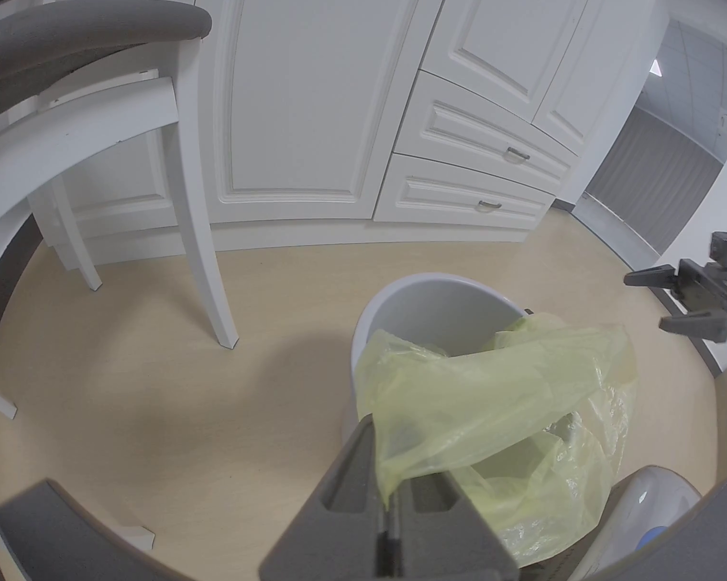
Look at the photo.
the surface at (237,465) ↔ the surface at (271,81) distance:
583 mm
depth of the surface at (290,112):
377 mm
3D distance between the surface at (232,446) and the surface at (532,241):
1354 mm
measured distance the surface at (290,112) to the surface at (196,195):
275 mm
the surface at (532,241) camera range:
1052 mm
the surface at (232,446) observed depth:
293 mm
depth gap the surface at (271,81) vs the surface at (237,465):
47 mm
the surface at (196,195) depth (from camera):
216 mm
